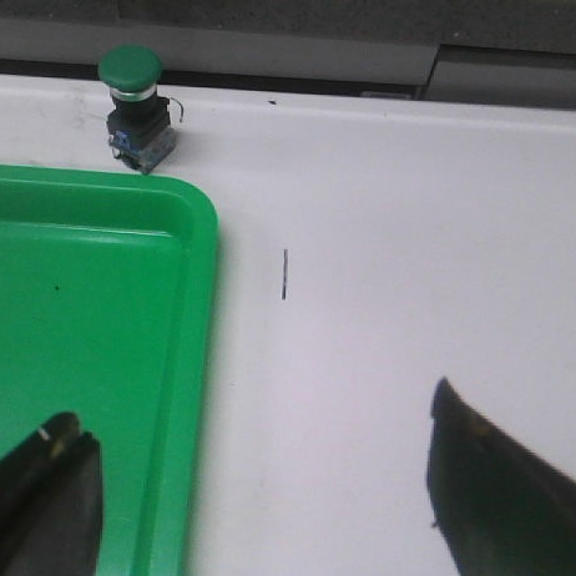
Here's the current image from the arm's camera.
how far is the green button off the gripper centerline, left or right?
[a] 0.076 m left
[b] 0.076 m right
a
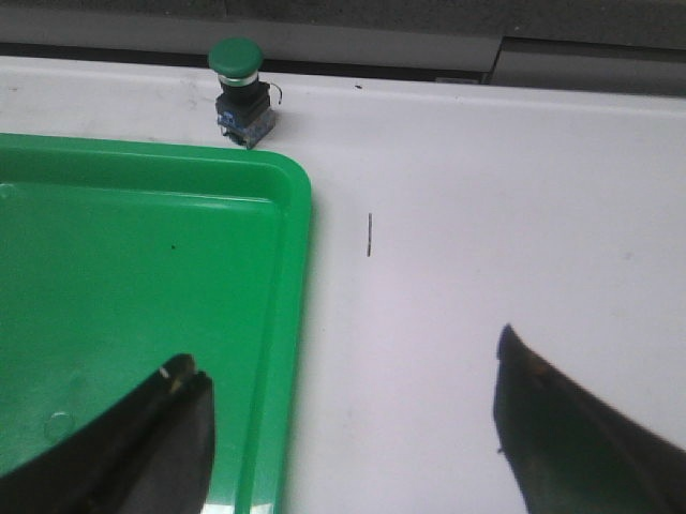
how far is the green button off the gripper centerline, left or right?
[a] 0.078 m right
[b] 0.078 m left
b
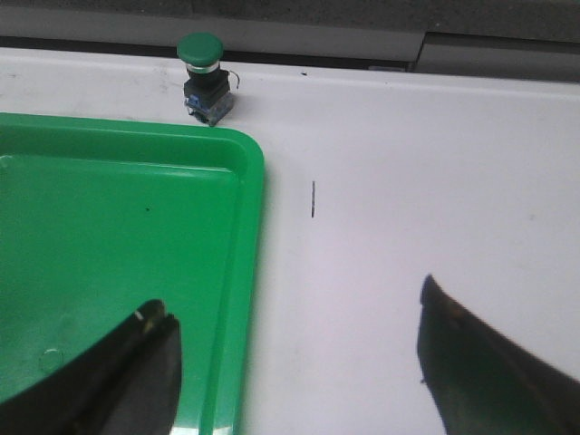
how far is the green button off the gripper centerline, left or right?
[a] 0.078 m left
[b] 0.078 m right
a
